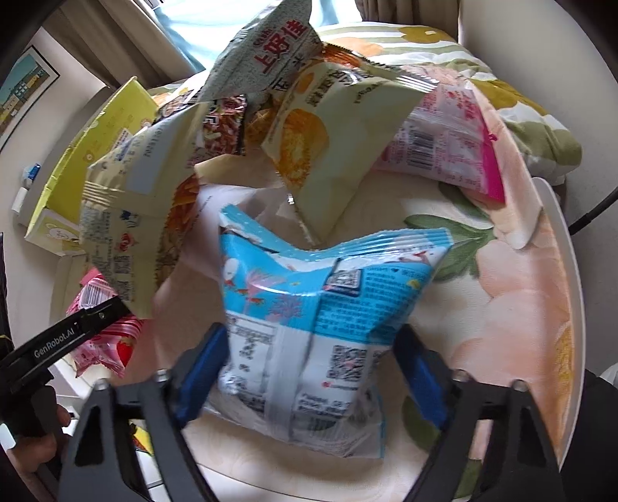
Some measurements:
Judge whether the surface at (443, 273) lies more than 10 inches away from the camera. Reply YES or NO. NO
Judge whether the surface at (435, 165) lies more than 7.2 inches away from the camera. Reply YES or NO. NO
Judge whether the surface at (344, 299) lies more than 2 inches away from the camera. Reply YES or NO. YES
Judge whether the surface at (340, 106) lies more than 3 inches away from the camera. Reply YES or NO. YES
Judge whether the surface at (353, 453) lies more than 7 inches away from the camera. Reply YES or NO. NO
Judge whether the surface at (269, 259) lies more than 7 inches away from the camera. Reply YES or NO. NO
